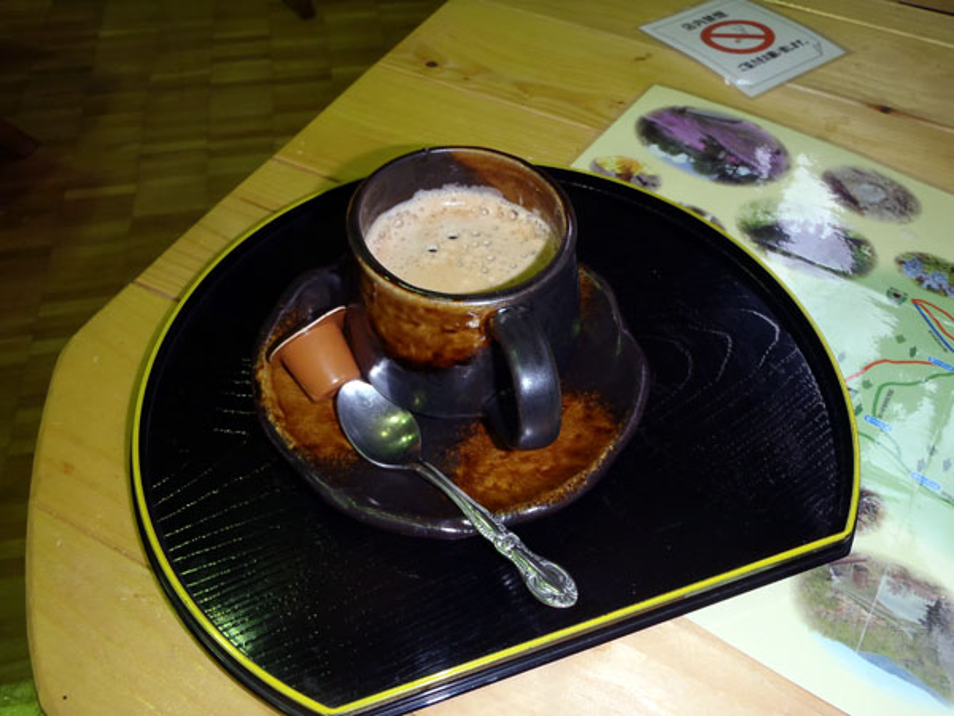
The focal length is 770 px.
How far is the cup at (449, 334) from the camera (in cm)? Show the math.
Edges: (501, 151), (501, 444)
True size ~ 11.1 cm
Size in the image = 444 - 151 = 293 px
Distance from the camera = focal length * true size / size in the image = 770 * 11.1 / 293 = 29.2 cm
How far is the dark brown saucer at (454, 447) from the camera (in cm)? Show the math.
Edges: (258, 400), (647, 400)
True size ~ 16.0 cm
Size in the image = 647 - 258 = 389 px
Distance from the camera = focal length * true size / size in the image = 770 * 16.0 / 389 = 31.7 cm
